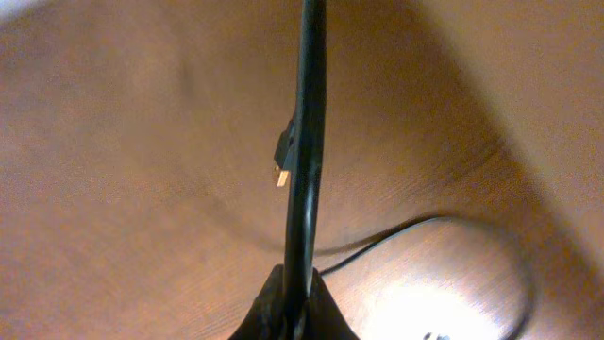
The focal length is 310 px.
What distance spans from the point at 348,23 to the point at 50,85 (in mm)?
344

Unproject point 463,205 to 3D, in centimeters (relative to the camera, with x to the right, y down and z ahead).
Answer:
(18.8, 4.2, 34.9)

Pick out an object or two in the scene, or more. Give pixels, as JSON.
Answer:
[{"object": "thin cord", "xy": [421, 223]}, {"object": "thicker black cable", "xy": [307, 113]}]

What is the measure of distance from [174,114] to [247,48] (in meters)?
0.11

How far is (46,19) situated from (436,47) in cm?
45.1

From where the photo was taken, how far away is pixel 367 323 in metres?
0.33

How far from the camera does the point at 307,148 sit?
0.07 meters

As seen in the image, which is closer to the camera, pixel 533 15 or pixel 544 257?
pixel 533 15

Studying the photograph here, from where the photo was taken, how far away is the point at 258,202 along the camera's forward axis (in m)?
0.33

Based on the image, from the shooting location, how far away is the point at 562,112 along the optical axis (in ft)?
0.96

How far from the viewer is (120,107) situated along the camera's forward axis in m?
0.33

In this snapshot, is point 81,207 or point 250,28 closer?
point 81,207

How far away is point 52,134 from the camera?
1.067 ft

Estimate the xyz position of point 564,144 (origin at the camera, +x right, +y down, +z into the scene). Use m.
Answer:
(0.269, -0.025, 0.307)

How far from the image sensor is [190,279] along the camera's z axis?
317 mm

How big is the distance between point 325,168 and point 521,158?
0.23 metres

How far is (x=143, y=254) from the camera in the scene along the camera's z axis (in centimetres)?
31.7

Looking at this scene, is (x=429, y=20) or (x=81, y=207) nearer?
(x=81, y=207)
